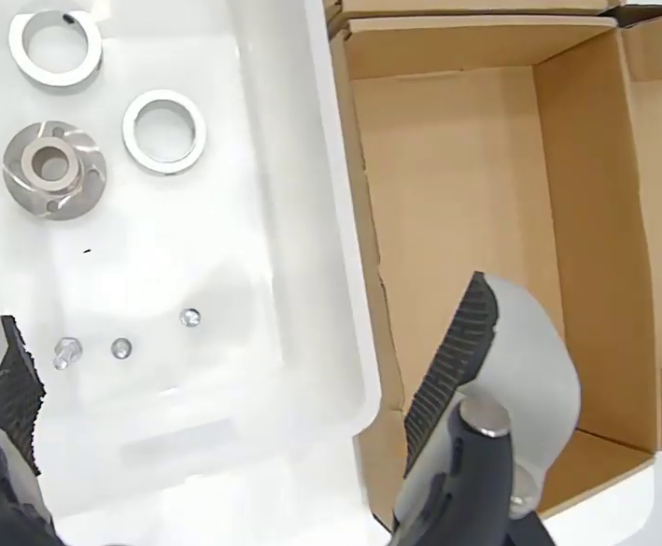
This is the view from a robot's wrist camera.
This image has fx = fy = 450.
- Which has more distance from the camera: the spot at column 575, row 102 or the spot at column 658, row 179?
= spot at column 658, row 179
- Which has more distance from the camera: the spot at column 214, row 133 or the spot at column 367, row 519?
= spot at column 367, row 519
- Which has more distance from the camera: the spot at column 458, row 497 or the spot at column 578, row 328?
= spot at column 578, row 328
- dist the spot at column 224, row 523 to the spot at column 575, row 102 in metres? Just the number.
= 0.399
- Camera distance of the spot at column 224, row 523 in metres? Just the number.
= 0.288
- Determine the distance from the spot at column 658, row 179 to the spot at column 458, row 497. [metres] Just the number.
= 0.552
